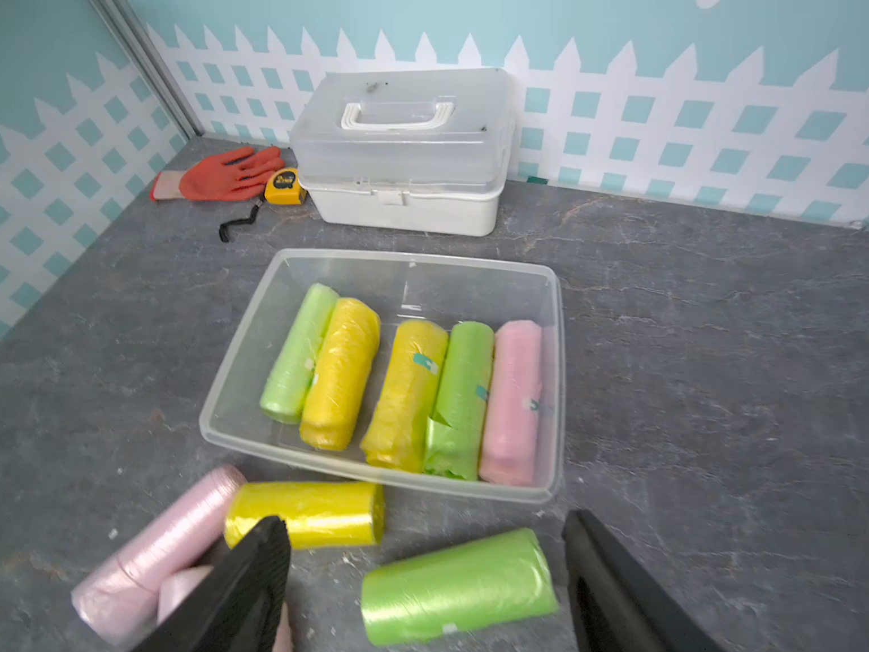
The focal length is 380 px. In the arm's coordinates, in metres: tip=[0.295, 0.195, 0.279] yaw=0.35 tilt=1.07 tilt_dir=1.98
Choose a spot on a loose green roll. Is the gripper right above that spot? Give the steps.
Loose green roll: pixel (459, 587)
Spot straight below the gripper: (462, 588)
Gap right in the image ≈ -0.002 m
Gap up in the image ≈ 0.001 m
Image right, in the arm's axes = (cos(yaw), sin(yaw)) = (cos(0.35), sin(0.35)) = (0.939, 0.343)
Image up, in the arm's axes = (-sin(yaw), cos(yaw)) = (-0.343, 0.939)
Move = gap right · image right + gap up · image up = -0.002 · (0.939, 0.343) + 0.001 · (-0.343, 0.939) = (-0.002, 0.000) m
Goal = tip + move = (0.295, 0.195) + (-0.002, 0.000) = (0.293, 0.195) m
Length of the move = √((-0.002)² + 0.000²) = 0.002 m
Lined up (within 0.02 m)? 0.002 < 0.02, so yes
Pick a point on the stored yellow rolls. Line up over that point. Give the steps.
Stored yellow rolls: pixel (341, 376)
Spot straight below the gripper: (462, 588)
Gap right in the image ≈ -0.110 m
Gap up in the image ≈ 0.166 m
Image right, in the arm's axes = (cos(yaw), sin(yaw)) = (cos(0.35), sin(0.35)) = (0.939, 0.343)
Image up, in the arm's axes = (-sin(yaw), cos(yaw)) = (-0.343, 0.939)
Move = gap right · image right + gap up · image up = -0.110 · (0.939, 0.343) + 0.166 · (-0.343, 0.939) = (-0.160, 0.118) m
Goal = tip + move = (0.295, 0.195) + (-0.160, 0.118) = (0.135, 0.313) m
Length of the move = √((-0.160)² + 0.118²) = 0.199 m
Lined up before the move (within 0.02 m)? 0.199 ≥ 0.02, so no
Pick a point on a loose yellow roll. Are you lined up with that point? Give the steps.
Loose yellow roll: pixel (309, 515)
Spot straight below the gripper: (462, 588)
Gap right in the image ≈ -0.124 m
Gap up in the image ≈ 0.048 m
Image right, in the arm's axes = (cos(yaw), sin(yaw)) = (cos(0.35), sin(0.35)) = (0.939, 0.343)
Image up, in the arm's axes = (-sin(yaw), cos(yaw)) = (-0.343, 0.939)
Move = gap right · image right + gap up · image up = -0.124 · (0.939, 0.343) + 0.048 · (-0.343, 0.939) = (-0.133, 0.003) m
Goal = tip + move = (0.295, 0.195) + (-0.133, 0.003) = (0.162, 0.198) m
Length of the move = √((-0.133)² + 0.003²) = 0.133 m
Lined up (within 0.02 m)? 0.133 ≥ 0.02, so no
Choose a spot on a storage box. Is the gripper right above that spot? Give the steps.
Storage box: pixel (407, 259)
Spot straight below the gripper: (462, 588)
Gap right in the image ≈ -0.039 m
Gap up in the image ≈ 0.267 m
Image right, in the arm's axes = (cos(yaw), sin(yaw)) = (cos(0.35), sin(0.35)) = (0.939, 0.343)
Image up, in the arm's axes = (-sin(yaw), cos(yaw)) = (-0.343, 0.939)
Move = gap right · image right + gap up · image up = -0.039 · (0.939, 0.343) + 0.267 · (-0.343, 0.939) = (-0.128, 0.237) m
Goal = tip + move = (0.295, 0.195) + (-0.128, 0.237) = (0.167, 0.432) m
Length of the move = √((-0.128)² + 0.237²) = 0.269 m
Lined up (within 0.02 m)? 0.269 ≥ 0.02, so no
